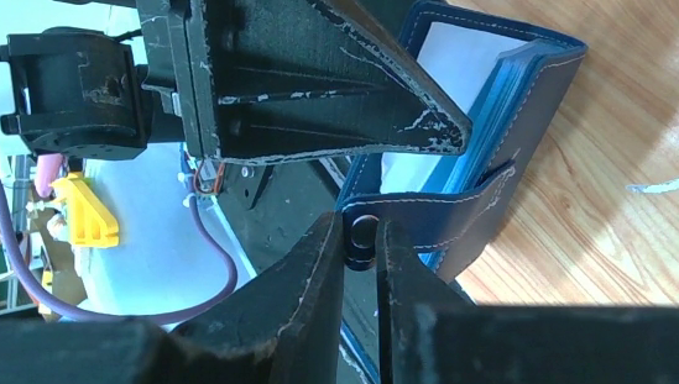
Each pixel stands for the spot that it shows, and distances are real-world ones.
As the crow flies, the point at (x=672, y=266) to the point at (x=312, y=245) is 146 mm.
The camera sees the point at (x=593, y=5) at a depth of 199 mm.
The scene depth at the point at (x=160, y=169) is 589 mm.
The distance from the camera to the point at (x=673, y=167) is 183 mm.
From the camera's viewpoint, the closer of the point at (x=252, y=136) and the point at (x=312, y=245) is the point at (x=312, y=245).
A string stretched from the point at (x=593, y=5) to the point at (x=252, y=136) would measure 143 mm.
